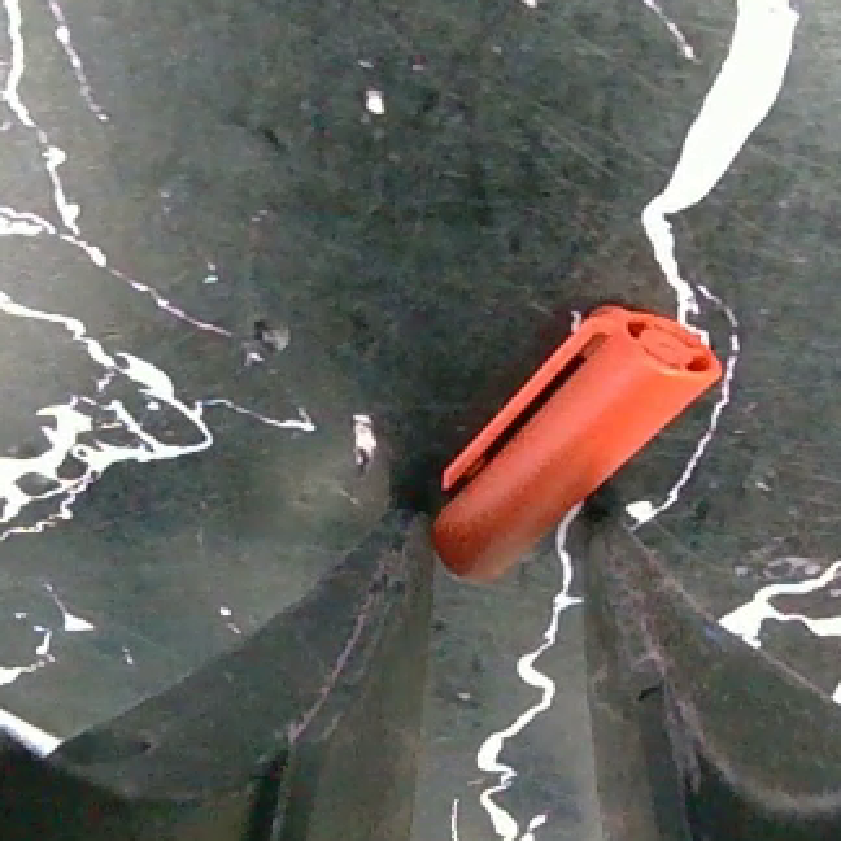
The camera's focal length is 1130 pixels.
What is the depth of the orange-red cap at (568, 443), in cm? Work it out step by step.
True size ≈ 1.5 cm
Edges: (520, 390), (605, 484)
Size in pixels = √((605 − 520)² + (484 − 390)²) = 127 px
Distance from the camera = focal length × true size ÷ size in pixels = 1130 × 1.5 ÷ 127 = 13.3 cm
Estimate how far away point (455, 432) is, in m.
0.14
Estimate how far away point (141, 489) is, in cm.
14.4
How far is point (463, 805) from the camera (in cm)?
18.9
